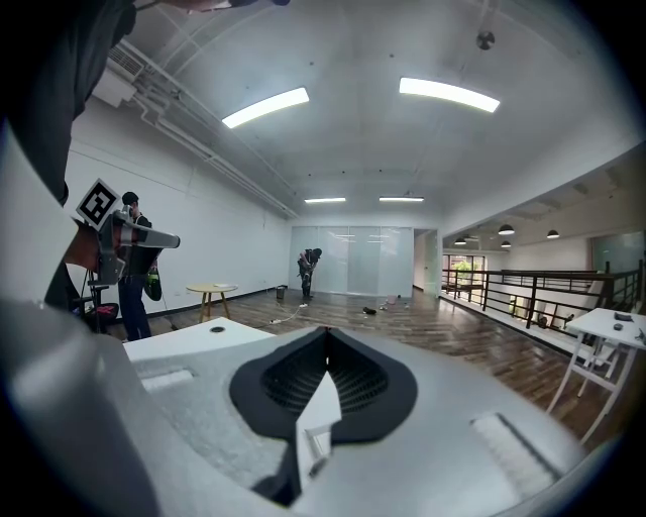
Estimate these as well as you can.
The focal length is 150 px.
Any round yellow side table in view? yes
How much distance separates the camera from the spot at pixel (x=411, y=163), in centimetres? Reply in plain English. I'd say 312cm.
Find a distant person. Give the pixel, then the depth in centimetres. (x=309, y=270), 385cm
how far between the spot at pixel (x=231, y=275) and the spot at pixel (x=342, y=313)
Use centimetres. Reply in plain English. Roughly 250cm.
